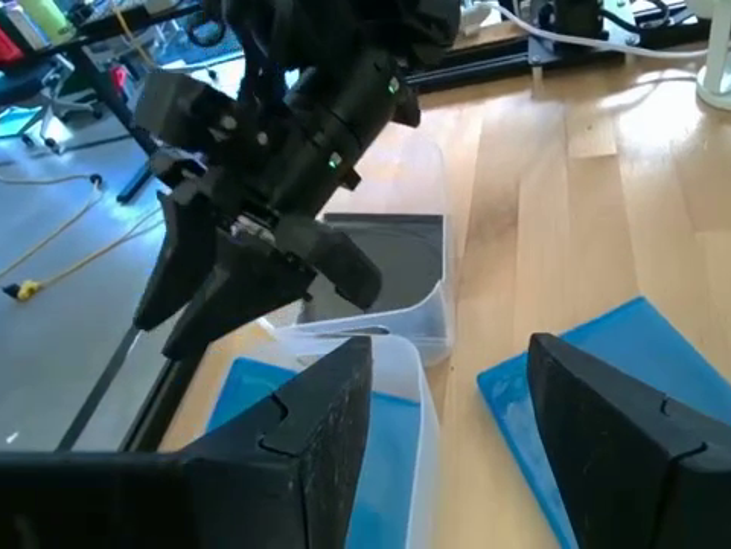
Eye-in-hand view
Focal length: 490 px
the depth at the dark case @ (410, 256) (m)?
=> 0.471
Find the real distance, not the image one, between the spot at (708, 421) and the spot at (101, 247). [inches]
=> 113.8
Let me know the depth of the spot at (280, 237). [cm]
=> 24.8
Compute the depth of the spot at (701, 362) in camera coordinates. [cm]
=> 30.4
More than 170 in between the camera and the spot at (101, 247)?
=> no
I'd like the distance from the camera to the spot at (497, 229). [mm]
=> 459
